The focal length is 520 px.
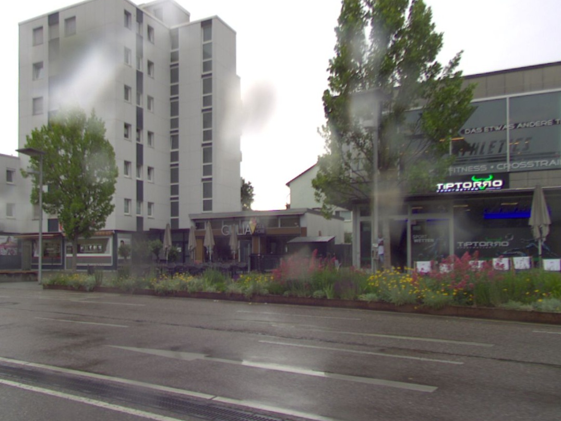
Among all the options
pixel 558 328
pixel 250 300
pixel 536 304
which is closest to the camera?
pixel 558 328

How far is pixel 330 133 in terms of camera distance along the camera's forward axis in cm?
2033

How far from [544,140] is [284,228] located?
16.5 meters

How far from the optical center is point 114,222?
118ft

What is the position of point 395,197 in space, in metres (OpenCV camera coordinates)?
(4.68, -0.51, 22.97)

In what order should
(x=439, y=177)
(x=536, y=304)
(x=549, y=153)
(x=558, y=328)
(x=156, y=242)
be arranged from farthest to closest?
1. (x=156, y=242)
2. (x=549, y=153)
3. (x=439, y=177)
4. (x=536, y=304)
5. (x=558, y=328)

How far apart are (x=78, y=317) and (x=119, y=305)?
7.52 ft

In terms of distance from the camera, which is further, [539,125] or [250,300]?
[539,125]

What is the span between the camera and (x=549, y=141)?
21452mm

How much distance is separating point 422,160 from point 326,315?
9719mm

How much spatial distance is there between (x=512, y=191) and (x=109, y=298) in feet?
50.9

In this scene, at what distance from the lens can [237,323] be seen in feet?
33.3

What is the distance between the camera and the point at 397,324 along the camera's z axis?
987cm

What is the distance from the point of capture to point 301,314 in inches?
450

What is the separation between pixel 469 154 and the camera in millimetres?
22282

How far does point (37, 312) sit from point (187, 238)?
27.2 meters

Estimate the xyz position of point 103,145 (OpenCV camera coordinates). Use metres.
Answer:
(-8.72, -3.14, 24.87)

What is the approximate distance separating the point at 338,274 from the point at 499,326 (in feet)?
15.5

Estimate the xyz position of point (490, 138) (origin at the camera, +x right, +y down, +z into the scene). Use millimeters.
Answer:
(7942, -2664, 22092)

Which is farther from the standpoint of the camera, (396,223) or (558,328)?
(396,223)

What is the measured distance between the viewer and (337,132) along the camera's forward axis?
20.8 meters

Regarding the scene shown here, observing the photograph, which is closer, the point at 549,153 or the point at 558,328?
the point at 558,328

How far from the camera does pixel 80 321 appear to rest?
10.2 meters
